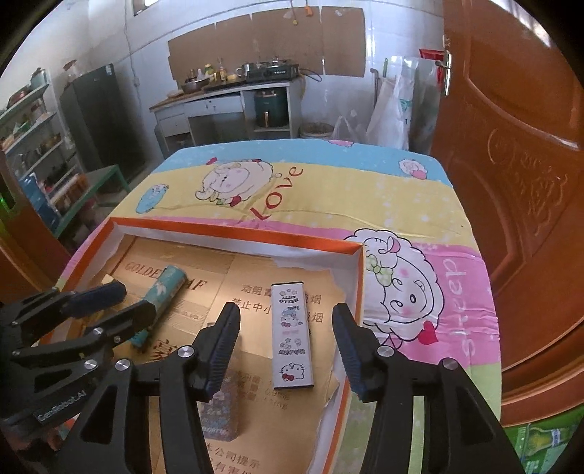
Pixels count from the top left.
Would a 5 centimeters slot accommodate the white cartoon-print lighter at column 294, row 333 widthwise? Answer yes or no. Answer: yes
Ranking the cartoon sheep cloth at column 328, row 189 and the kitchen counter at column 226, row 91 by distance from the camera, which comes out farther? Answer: kitchen counter
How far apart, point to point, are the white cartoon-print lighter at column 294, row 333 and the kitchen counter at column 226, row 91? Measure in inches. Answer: 63.6
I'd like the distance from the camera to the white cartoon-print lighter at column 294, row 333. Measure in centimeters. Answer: 14.1
